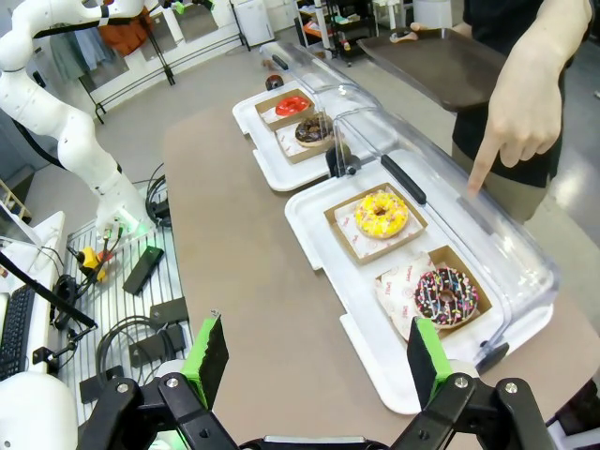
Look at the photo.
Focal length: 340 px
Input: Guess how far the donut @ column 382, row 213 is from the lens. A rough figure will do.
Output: Estimated at 0.61 metres.
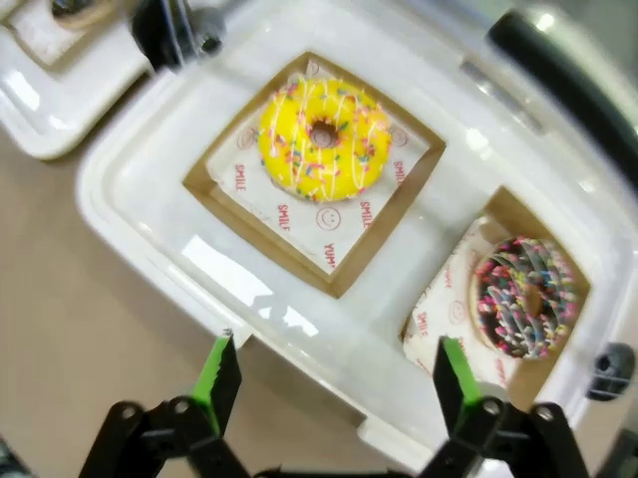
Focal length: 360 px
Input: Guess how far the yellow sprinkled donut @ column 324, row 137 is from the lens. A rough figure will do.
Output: Estimated at 0.25 metres.
